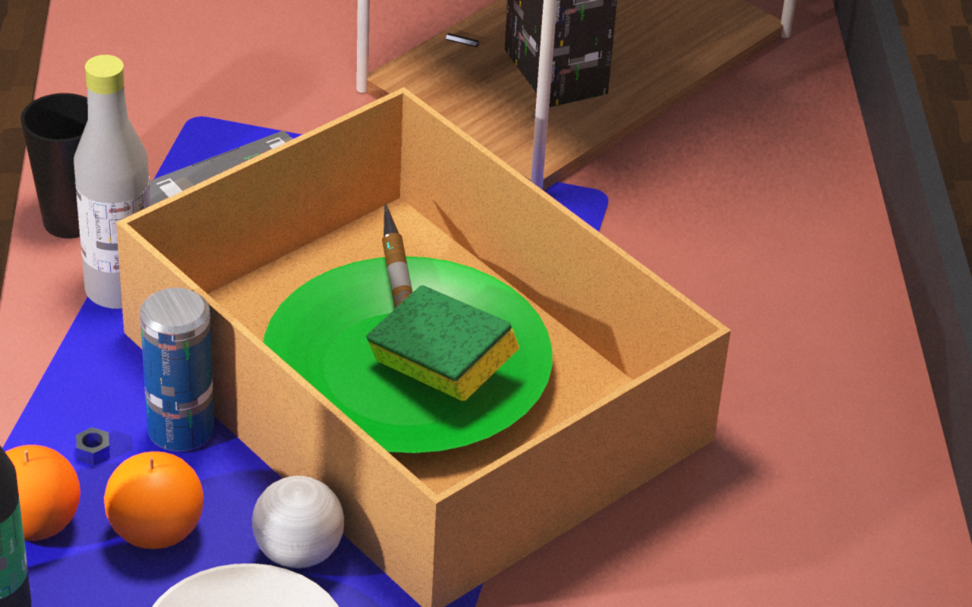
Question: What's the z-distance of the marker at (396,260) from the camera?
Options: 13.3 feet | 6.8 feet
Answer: 6.8 feet

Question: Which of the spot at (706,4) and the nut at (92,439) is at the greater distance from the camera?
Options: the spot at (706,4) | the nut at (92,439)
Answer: the spot at (706,4)

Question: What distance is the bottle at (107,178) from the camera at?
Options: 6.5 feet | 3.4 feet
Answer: 6.5 feet

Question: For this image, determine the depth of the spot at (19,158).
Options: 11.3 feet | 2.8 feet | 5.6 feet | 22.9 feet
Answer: 11.3 feet

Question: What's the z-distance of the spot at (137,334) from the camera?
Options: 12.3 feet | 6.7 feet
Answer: 6.7 feet

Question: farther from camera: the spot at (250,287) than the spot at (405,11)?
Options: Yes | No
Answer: No

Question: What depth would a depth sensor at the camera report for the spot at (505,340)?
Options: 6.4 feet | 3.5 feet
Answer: 6.4 feet

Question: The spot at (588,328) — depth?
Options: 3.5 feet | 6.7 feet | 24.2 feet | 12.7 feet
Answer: 6.7 feet

